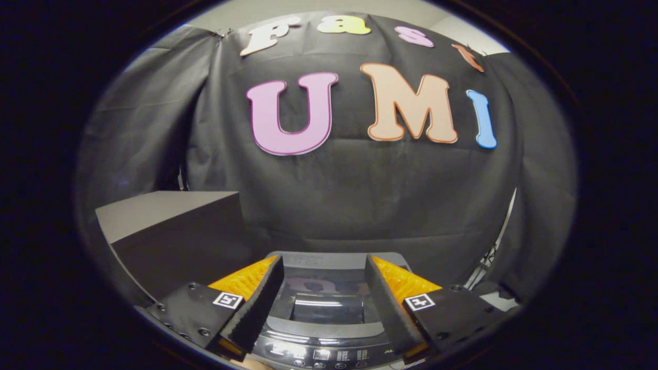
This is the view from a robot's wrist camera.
how far away is the spot at pixel (255, 82) from the camera in this shot
Round it. Don't use digits. Forty centimetres.
Could you estimate how far the spot at pixel (362, 226) is from the camera? Round it. Don't use digits. Forty-four centimetres.
Work out how much farther the spot at pixel (234, 183) lies from the camera than the spot at pixel (371, 71) does. Round it. Don't use digits. Nine centimetres.
How long would a straight line from the spot at pixel (213, 119) to the spot at pixel (371, 71) be? Round it. Don't use digits. Fifty-one centimetres.
camera to the spot at pixel (215, 176) distance pls
Round it. Don't use digits. Forty-six centimetres.
